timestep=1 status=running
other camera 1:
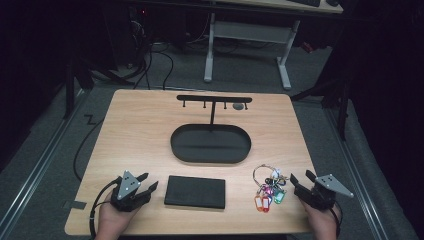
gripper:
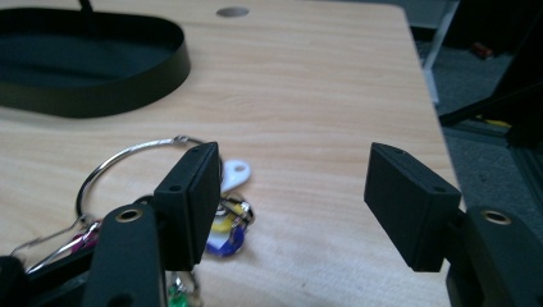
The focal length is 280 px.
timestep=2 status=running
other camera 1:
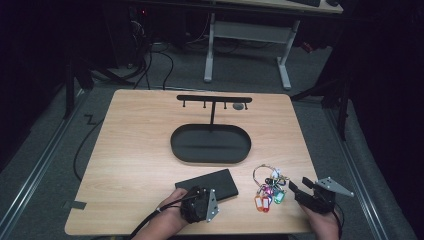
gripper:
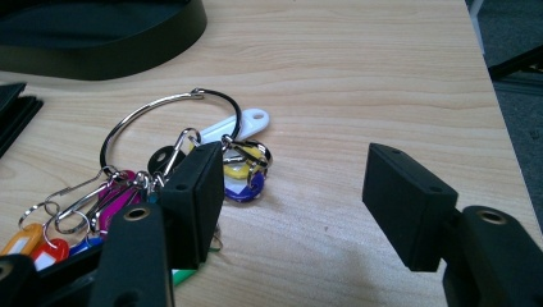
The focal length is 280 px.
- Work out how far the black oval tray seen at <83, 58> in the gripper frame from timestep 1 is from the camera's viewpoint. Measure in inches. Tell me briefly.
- Somewhere near 12.0 in.
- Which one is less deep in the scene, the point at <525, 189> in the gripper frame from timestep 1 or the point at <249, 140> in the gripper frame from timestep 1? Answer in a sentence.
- The point at <249, 140> in the gripper frame from timestep 1 is closer.
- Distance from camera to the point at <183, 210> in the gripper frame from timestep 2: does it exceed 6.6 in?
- no
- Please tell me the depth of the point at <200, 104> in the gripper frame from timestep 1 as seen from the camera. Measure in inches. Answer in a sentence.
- It's roughly 9.6 in from the lens.
